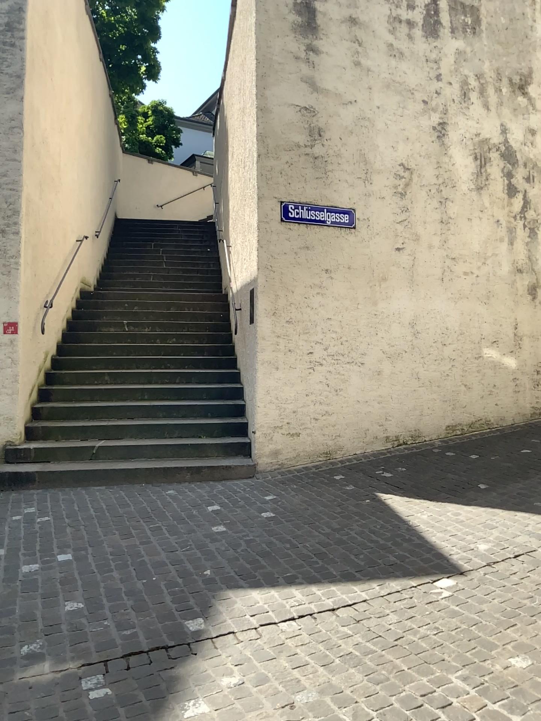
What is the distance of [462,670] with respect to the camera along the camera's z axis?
2592 mm

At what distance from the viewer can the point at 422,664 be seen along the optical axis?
105 inches

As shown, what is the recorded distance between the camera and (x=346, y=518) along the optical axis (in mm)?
4633

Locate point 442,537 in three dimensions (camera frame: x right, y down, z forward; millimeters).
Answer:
(1190, 1252, 4188)

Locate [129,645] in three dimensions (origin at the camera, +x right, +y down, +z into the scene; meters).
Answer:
(-0.70, 1.40, 2.94)

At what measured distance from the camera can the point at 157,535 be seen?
4332 mm

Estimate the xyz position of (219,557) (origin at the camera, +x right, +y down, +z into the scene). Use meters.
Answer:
(-0.34, 1.32, 3.98)

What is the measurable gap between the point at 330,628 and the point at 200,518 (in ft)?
6.05

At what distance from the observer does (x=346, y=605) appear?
10.8ft

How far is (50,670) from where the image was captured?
2738 millimetres

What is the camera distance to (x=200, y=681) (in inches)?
103

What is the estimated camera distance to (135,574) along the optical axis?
12.2 ft

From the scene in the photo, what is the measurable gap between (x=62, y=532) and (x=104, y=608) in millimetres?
1220

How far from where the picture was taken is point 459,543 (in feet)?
13.4
